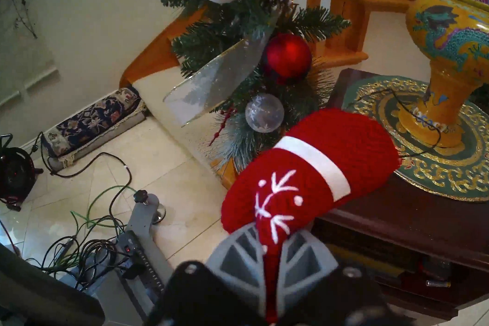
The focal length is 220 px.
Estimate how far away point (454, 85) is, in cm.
22.1
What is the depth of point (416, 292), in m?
0.311
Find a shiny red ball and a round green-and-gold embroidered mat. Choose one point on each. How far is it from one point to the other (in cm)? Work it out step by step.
Shiny red ball: pixel (288, 55), depth ≈ 32.4 cm
Round green-and-gold embroidered mat: pixel (458, 172), depth ≈ 23.2 cm
Difference across the image ≈ 25.6 cm
Depth difference = 32.4 − 23.2 = 9.2 cm
Total distance = √(difference across the image² + depth difference²) = √(25.6² + 9.2²) = 27.2 cm
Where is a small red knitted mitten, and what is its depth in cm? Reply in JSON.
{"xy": [302, 179], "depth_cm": 9.3}
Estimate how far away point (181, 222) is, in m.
0.950
